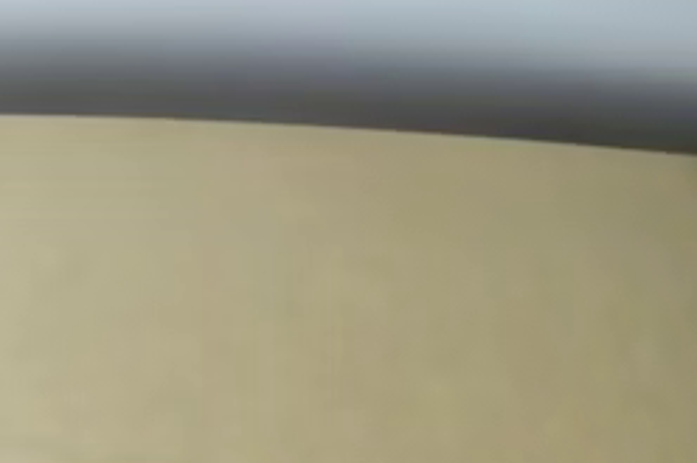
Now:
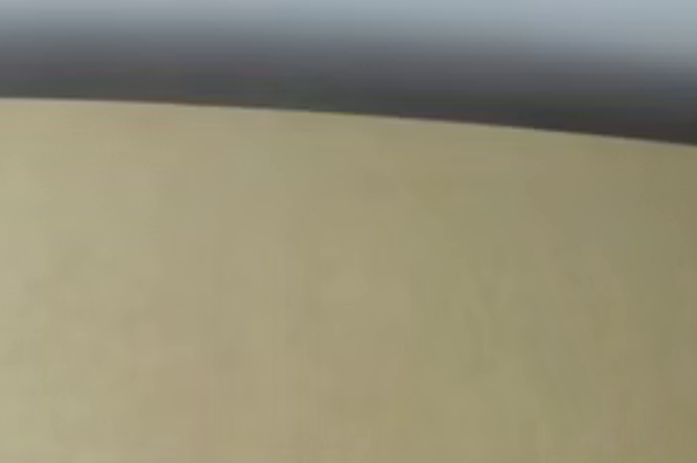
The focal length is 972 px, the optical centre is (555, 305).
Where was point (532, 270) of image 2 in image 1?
[509, 274]
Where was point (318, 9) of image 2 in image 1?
[305, 27]
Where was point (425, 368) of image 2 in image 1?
[409, 366]
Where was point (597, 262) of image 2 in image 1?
[571, 265]
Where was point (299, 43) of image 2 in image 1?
[287, 60]
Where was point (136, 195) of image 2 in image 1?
[136, 206]
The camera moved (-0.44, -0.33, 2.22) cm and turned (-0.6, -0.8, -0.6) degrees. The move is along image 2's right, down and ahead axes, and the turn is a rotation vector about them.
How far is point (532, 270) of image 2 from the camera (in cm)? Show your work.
Same point in image 1: (509, 274)
Lens distortion: small
Corrected for the turn = (509, 274) rotated by (0.6, 0.8, 0.6) degrees = (523, 263)
Parallax in x = 523 − 532 = -9 px, too small to triangulate
Depth ≈ 36.9 cm
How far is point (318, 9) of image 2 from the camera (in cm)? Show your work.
Same point in image 1: (305, 27)
Lens distortion: too large to triangulate
Depth ≈ 46.9 cm
